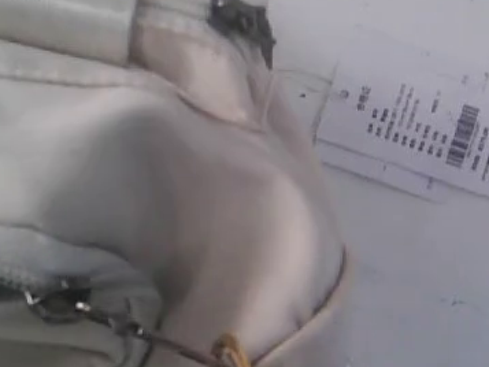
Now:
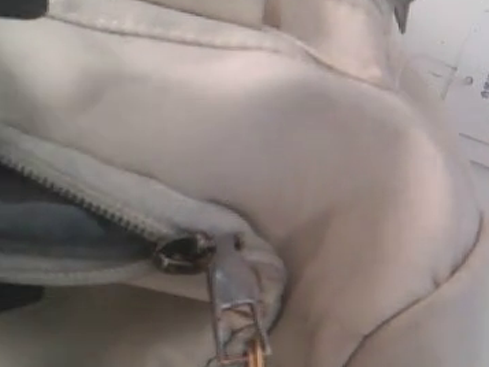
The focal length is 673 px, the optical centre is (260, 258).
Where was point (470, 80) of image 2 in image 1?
[345, 93]
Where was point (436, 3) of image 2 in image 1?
[309, 18]
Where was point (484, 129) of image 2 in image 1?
[361, 140]
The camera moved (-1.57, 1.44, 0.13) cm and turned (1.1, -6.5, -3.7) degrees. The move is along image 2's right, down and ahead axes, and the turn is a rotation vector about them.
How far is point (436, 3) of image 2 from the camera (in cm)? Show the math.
Match in image 1: (309, 18)
Lens distortion: small
Corrected for the turn = (309, 18) rotated by (-1.1, 6.5, 3.7) degrees = (401, 35)
Parallax in x = 401 - 436 = -35 px
Pixels from centre = 401 - 260 = 141 px
Depth = (focal length * move right - pixels from centre * move ahead) / parallax = (673 * (-1.57) - 141 * 0.13) / (-35) = (-1056.61 - 18.33) / (-35) = -1074.94 / (-35) = 30.7 cm
